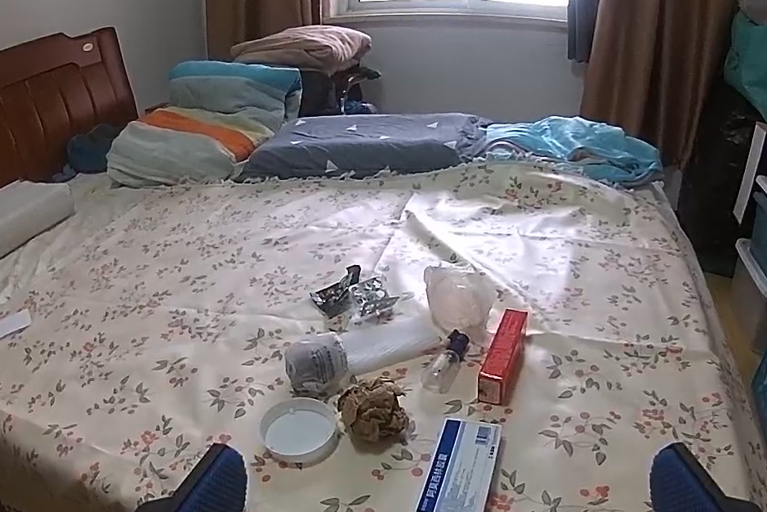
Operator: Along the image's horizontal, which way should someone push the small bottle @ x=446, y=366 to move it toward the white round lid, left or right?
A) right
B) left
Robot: B) left
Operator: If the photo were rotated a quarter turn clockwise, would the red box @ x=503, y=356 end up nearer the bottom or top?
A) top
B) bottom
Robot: B) bottom
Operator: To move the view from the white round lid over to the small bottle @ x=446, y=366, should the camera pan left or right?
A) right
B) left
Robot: A) right
